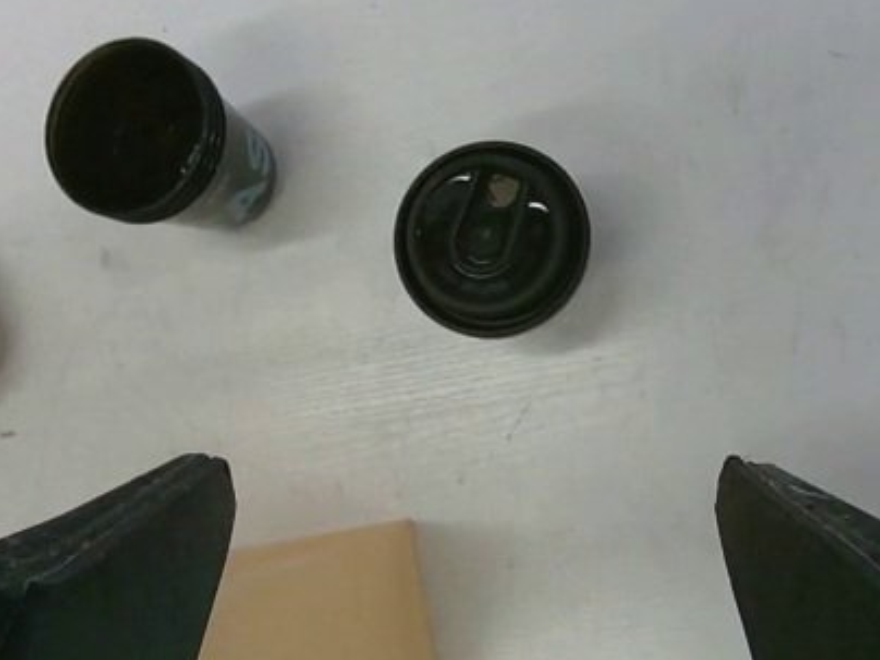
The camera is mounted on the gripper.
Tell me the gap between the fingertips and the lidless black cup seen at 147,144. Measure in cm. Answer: ~36.8cm
